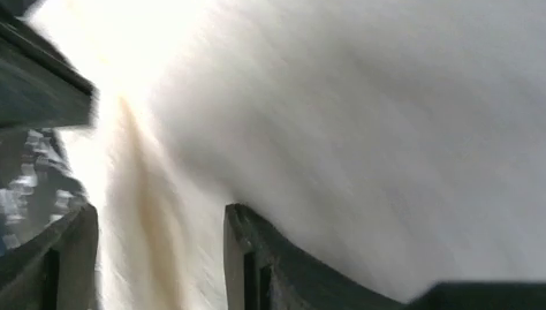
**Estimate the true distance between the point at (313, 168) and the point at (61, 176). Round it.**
about 7 in

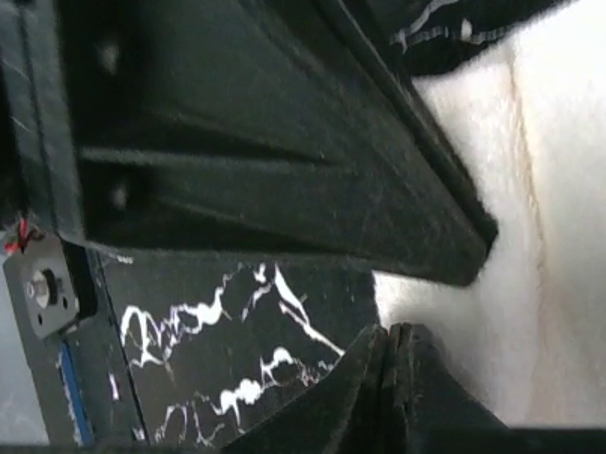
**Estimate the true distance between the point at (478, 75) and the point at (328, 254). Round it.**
about 2 in

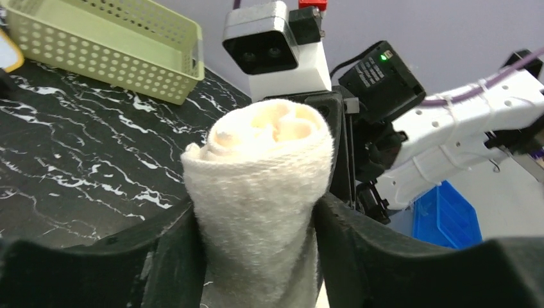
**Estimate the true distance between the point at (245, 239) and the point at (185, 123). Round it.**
about 19 in

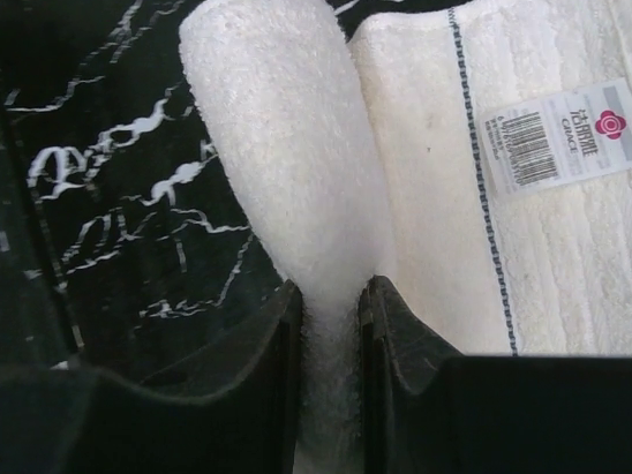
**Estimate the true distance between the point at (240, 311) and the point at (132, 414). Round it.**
about 7 in

